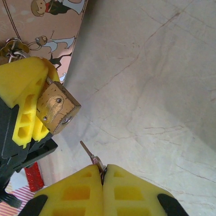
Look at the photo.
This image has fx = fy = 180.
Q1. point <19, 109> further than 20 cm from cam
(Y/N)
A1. N

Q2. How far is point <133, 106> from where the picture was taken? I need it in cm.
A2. The distance between the lens and point <133, 106> is 14 cm.

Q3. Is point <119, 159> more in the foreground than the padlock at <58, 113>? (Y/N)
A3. N

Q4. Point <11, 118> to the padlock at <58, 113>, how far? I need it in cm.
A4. The estimated distance from the padlock at <58, 113> to point <11, 118> is 3 cm.

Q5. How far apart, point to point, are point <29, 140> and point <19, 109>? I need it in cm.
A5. Measured in 3D, the distance from point <29, 140> to point <19, 109> is 3 cm.

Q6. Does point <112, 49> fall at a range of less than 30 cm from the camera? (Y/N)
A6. Y

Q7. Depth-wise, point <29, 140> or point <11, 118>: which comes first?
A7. Of point <11, 118> and point <29, 140>, the one nearer the lens is point <11, 118>.

